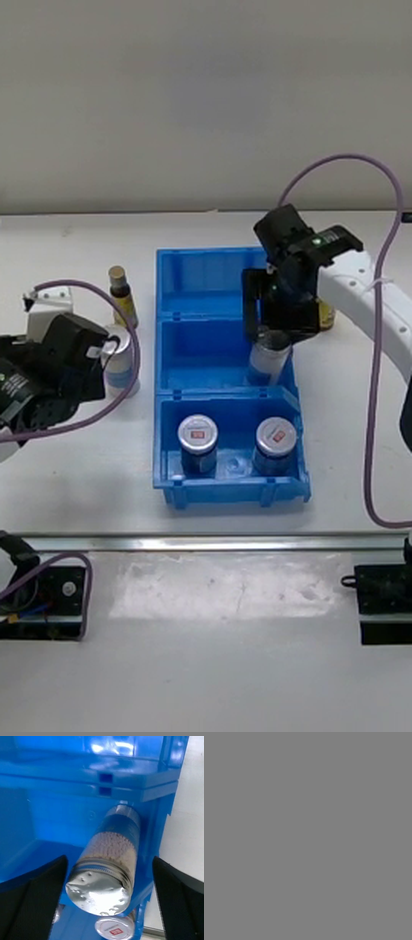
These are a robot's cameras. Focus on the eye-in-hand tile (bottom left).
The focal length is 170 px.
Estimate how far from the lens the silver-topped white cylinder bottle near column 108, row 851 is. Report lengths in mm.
147
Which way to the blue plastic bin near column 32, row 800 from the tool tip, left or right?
left
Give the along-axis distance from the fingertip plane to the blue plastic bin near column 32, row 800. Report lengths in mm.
145
